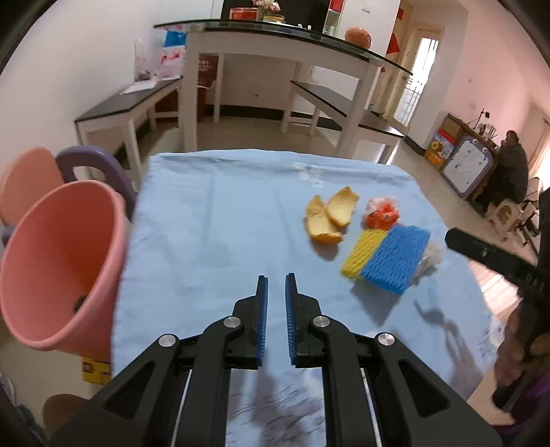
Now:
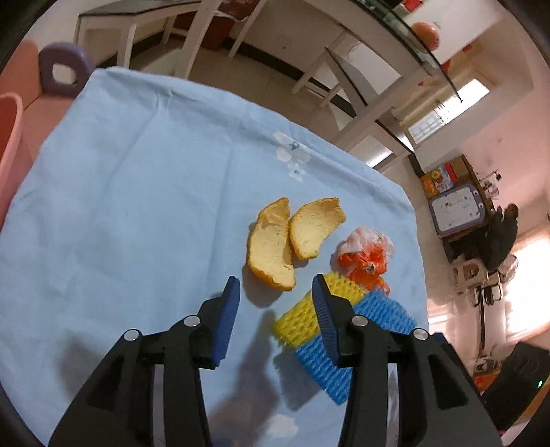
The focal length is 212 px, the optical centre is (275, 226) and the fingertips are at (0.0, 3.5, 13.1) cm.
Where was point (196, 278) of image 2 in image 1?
[284, 253]
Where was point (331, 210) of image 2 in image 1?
[348, 195]
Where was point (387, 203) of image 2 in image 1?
[388, 180]
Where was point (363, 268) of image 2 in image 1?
[382, 219]
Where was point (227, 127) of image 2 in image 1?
[263, 170]
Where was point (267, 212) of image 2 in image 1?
[310, 206]
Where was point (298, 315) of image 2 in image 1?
[353, 258]
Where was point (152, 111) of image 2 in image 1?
[210, 174]
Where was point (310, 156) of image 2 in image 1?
[322, 170]
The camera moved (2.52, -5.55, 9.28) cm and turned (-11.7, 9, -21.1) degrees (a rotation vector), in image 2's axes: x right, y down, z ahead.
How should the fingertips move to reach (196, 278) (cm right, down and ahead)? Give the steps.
Match in image 1: (284, 253)
Lens distortion: small
With the camera's turn undone = (284, 253) rotated by (11.7, -9, 21.1) degrees = (249, 206)
Disparity in y = 206 - 278 = -72 px
Pixels from centre = 206 - 226 = -20 px
Depth = (focal length * move down - pixels from centre * move ahead) / disparity = (212 * (-5.55) - (-20) * 9.28) / (-72) = (-1176.6 - (-185.6)) / (-72) = -991 / (-72) = 13.8 cm
Right of the camera: about -5.6 cm
Down from the camera: about 3.6 cm
Offset = (right, down, depth) - fingertips = (-5.6, 3.6, 13.8) - (0.0, 3.5, 13.1) = (-5.6, 0.1, 0.7) cm
Would closing now pinch that exact spot? no
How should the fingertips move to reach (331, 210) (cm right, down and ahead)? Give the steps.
Match in image 1: (348, 195)
Lens distortion: small
With the camera's turn undone = (348, 195) rotated by (11.7, -9, 21.1) degrees = (329, 175)
Disparity in y = 175 - 210 = -35 px
Pixels from centre = 175 - 226 = -51 px
Depth = (focal length * move down - pixels from centre * move ahead) / disparity = (212 * (-5.55) - (-51) * 9.28) / (-35) = (-1176.6 - (-473.28)) / (-35) = -703.32 / (-35) = 20.1 cm
Right of the camera = (x - centre x) * depth / focal length = (331 - 275) * 20.1 / 212 = 5.3 cm
Down from the camera = (y - centre y) * depth / focal length = (210 - 226) * 20.1 / 212 = -1.5 cm
Offset = (right, down, depth) - fingertips = (5.3, -1.5, 20.1) - (0.0, 3.5, 13.1) = (5.3, -5.0, 7.0) cm
Would closing now pinch that exact spot? no
